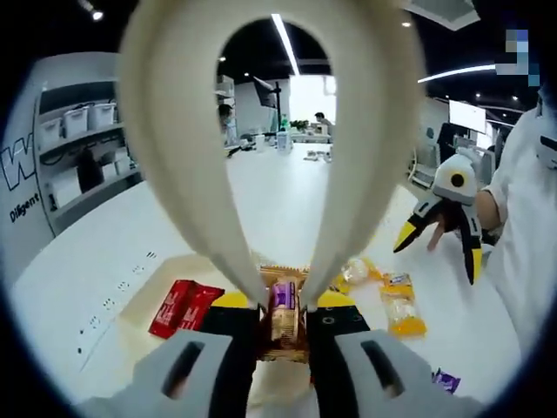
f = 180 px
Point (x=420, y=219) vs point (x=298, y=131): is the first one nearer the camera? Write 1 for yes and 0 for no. 1
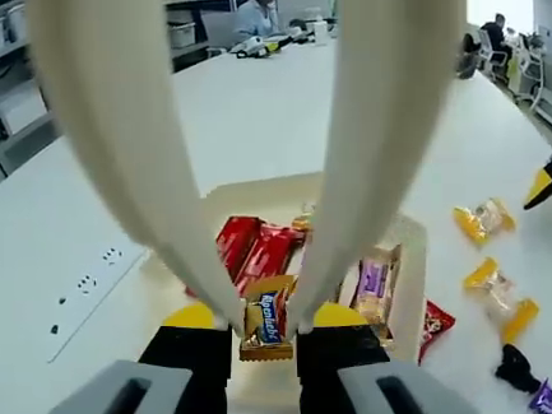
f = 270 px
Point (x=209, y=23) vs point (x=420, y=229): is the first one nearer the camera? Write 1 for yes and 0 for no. 0
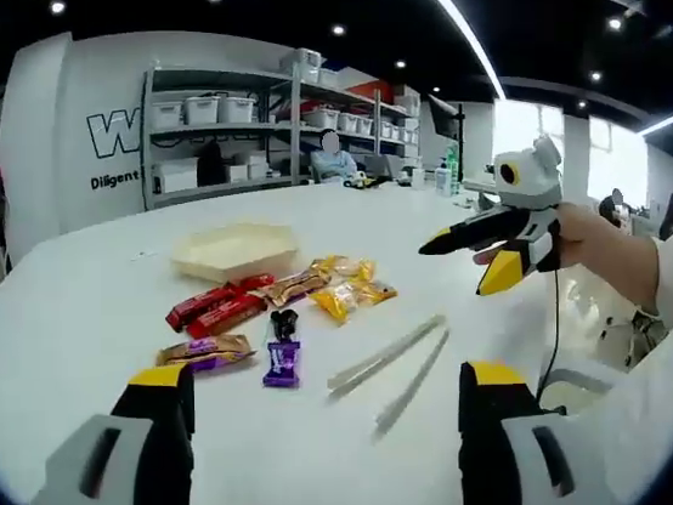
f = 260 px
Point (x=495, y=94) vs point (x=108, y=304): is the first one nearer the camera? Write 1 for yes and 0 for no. 0
